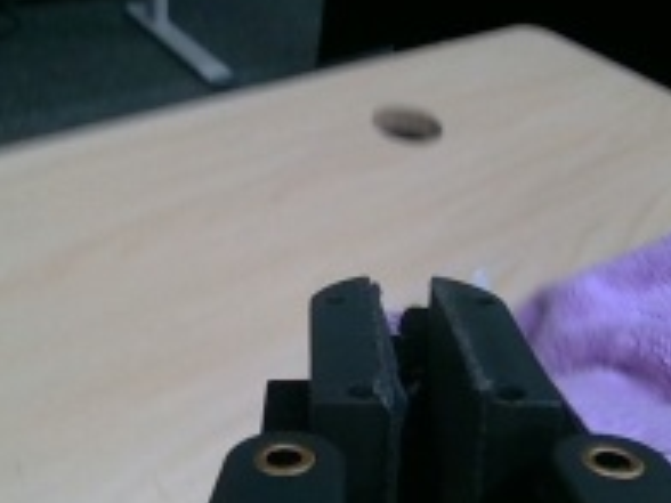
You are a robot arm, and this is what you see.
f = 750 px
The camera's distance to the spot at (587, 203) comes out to 47 centimetres.
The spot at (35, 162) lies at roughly 43 centimetres from the camera.
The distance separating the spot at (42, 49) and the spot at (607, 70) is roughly 177 centimetres.
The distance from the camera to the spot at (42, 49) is 204 centimetres.
